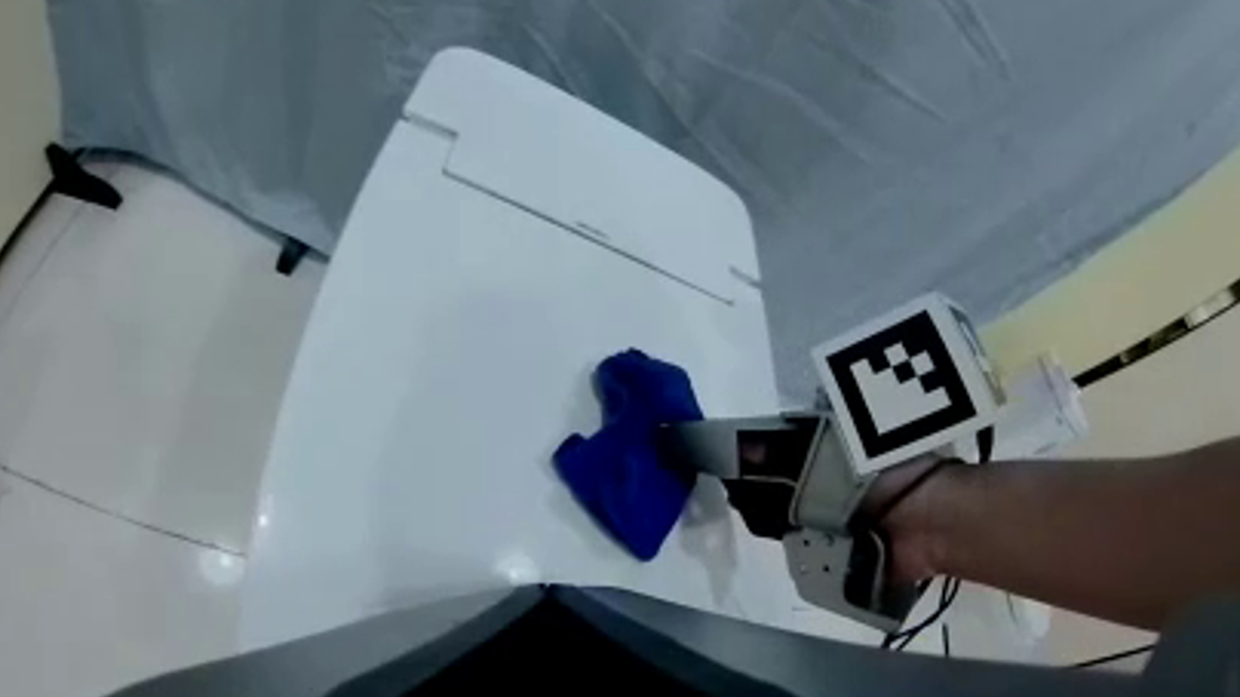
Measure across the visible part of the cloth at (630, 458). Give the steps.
True size ≈ 11.8 cm
Endpoints: (598, 523), (676, 367)
Size in the image = √((676 - 598)² + (523 - 367)²) = 174 px
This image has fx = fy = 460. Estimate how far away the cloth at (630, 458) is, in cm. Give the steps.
Distance = focal length × true size / size in the image = 460 × 11.8 / 174 = 31.2 cm
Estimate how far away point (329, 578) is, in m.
0.194
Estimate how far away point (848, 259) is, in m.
0.727
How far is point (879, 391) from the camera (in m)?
0.184
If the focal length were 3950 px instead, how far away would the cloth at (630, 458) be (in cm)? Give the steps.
Distance = focal length × true size / size in the image = 3950 × 11.8 / 174 = 267.9 cm
